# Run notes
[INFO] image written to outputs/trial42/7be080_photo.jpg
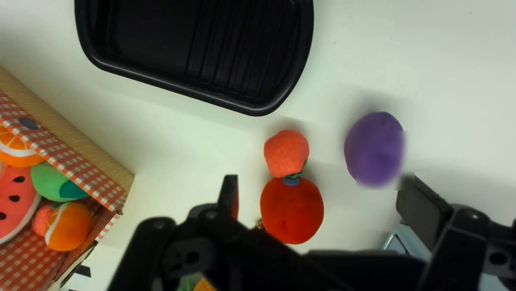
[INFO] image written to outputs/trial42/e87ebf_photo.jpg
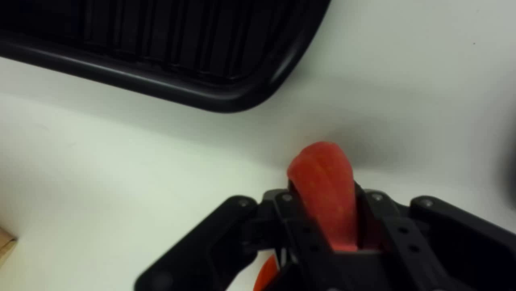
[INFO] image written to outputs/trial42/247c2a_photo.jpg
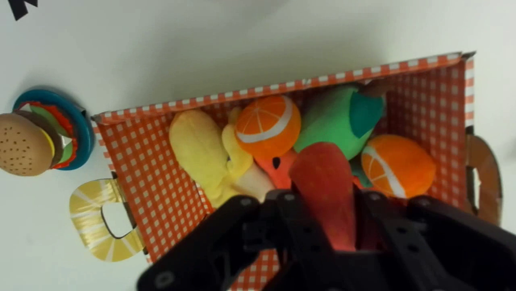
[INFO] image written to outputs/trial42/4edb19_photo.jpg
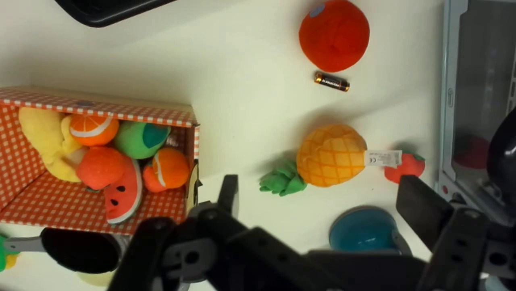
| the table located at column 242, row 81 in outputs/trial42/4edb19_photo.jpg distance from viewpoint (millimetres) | 419 |
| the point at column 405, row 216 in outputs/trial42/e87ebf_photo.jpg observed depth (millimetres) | 118 |
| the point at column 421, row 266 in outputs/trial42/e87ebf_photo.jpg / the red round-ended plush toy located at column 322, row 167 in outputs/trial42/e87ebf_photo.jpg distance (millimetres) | 70 |
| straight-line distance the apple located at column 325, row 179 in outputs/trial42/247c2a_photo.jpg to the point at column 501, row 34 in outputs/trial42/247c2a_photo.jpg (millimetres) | 236 |
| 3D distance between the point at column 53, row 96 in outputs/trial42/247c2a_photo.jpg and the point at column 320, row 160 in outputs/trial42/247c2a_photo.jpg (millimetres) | 308 |
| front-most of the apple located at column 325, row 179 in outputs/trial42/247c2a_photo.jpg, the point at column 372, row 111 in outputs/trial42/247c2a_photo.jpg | apple located at column 325, row 179 in outputs/trial42/247c2a_photo.jpg |
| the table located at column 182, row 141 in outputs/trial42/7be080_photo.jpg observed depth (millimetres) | 392 |
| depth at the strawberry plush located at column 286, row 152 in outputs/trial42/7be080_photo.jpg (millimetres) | 341 |
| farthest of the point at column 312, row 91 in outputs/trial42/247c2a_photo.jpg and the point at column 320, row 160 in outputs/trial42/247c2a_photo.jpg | point at column 312, row 91 in outputs/trial42/247c2a_photo.jpg |
